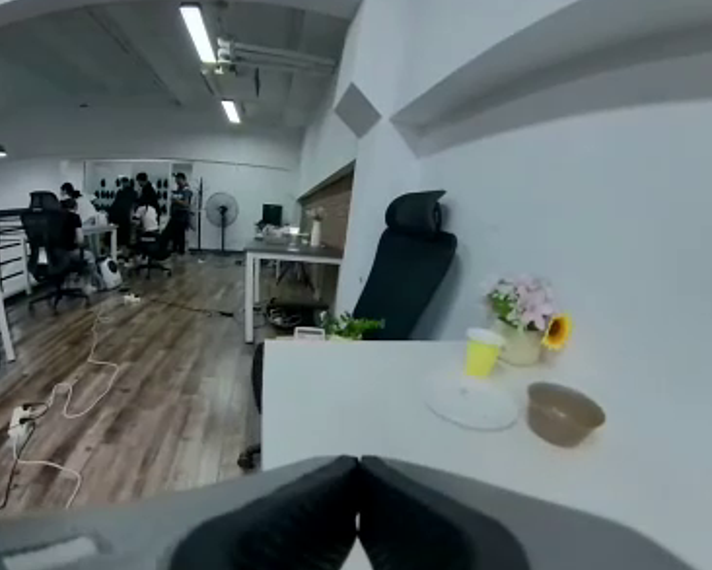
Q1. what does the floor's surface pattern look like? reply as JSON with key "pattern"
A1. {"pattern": "wood planks"}

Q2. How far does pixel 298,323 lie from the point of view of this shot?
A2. ~267.5 centimeters.

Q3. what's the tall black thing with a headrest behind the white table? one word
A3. chair

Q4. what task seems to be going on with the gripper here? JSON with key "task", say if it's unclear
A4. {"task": "unclear, maybe tabletop handling of dishes; gripper is over a white table and not visibly holding anything"}

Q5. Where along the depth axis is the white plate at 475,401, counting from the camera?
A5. ~40.8 centimeters.

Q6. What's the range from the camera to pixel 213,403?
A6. ~143.4 centimeters.

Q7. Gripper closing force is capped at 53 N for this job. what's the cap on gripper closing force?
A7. Closing force is capped at 53 N.

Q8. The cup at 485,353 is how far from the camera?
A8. ~48.1 centimeters.

